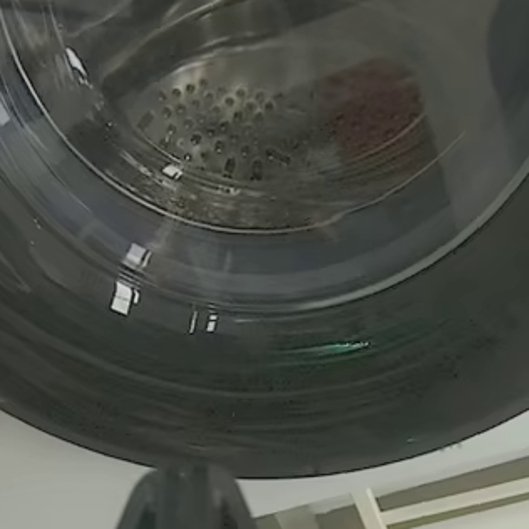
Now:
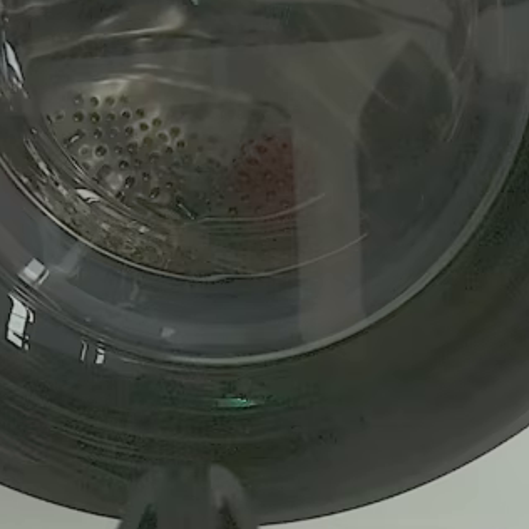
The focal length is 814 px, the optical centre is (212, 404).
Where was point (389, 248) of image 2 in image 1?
[492, 132]
